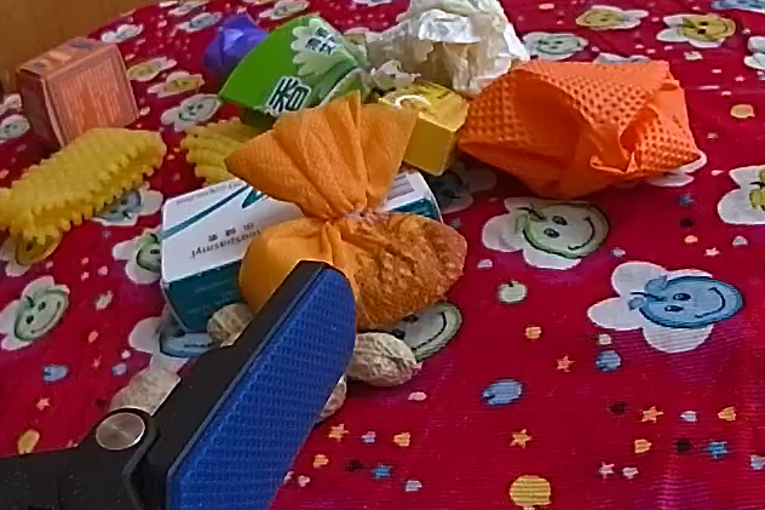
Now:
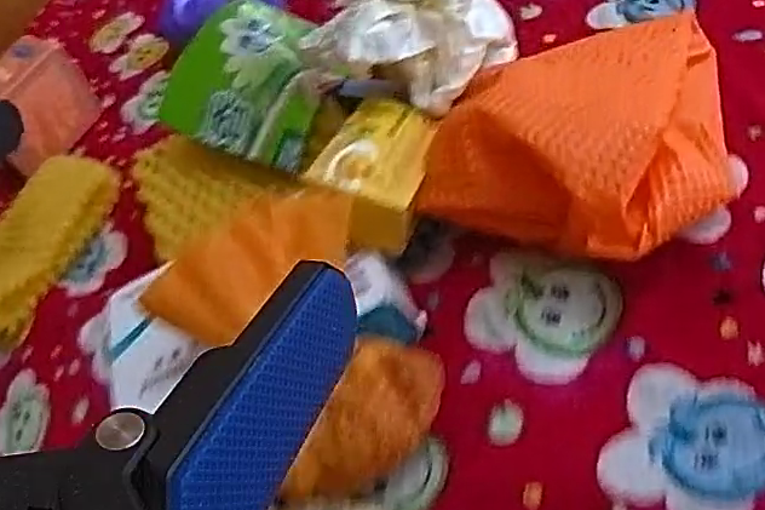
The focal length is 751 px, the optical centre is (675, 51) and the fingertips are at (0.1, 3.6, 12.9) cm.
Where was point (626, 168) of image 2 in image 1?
[624, 109]
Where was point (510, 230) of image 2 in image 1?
[525, 171]
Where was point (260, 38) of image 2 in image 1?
[325, 42]
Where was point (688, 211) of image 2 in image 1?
[664, 154]
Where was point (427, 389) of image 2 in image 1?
[455, 253]
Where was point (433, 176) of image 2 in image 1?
[475, 118]
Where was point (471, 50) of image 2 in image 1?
[503, 56]
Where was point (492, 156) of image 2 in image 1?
[521, 108]
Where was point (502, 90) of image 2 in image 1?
[534, 65]
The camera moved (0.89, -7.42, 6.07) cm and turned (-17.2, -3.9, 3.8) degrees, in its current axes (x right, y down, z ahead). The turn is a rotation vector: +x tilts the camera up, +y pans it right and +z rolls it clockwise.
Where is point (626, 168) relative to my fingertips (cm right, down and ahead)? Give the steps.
Same point in image 1: (624, 109)
Lens distortion: small
Without the rotation = (624, 109) rotated by (17.2, 3.9, -3.8) degrees = (671, -118)
Disparity in y = -118 - 168 = -286 px
Pixels from centre = -118 - 51 = -169 px
Depth = (focal length * move down - pixels from centre * move ahead) / disparity = (751 * (-7.42) - (-169) * 6.07) / (-286) = (-5572.42 - (-1025.83)) / (-286) = -4546.59 / (-286) = 15.9 cm
Right of the camera = (x - centre x) * depth / focal length = (626 - 675) * 15.9 / 751 = -1.0 cm
Down from the camera = (y - centre y) * depth / focal length = (168 - 51) * 15.9 / 751 = 2.5 cm
From the fingertips = (right, down, depth) - fingertips = (-1.0, 2.5, 15.9) - (0.1, 3.6, 12.9) = (-1.1, -1.1, 3.0) cm
Between the fingers? no
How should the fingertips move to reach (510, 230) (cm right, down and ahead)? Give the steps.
Same point in image 1: (525, 171)
Lens distortion: small
Without the rotation = (525, 171) rotated by (17.2, 3.9, -3.8) degrees = (579, -48)
Disparity in y = -48 - 230 = -278 px
Pixels from centre = -48 - 51 = -99 px
Depth = (focal length * move down - pixels from centre * move ahead) / disparity = (751 * (-7.42) - (-99) * 6.07) / (-278) = (-5572.42 - (-600.93)) / (-278) = -4971.49 / (-278) = 17.9 cm
Right of the camera ≈ -4.1 cm
Down from the camera ≈ 4.4 cm
From the fingertips = (right, down, depth) - fingertips = (-4.1, 4.4, 17.9) - (0.1, 3.6, 12.9) = (-4.2, 0.8, 5.0) cm
Between the fingers? no
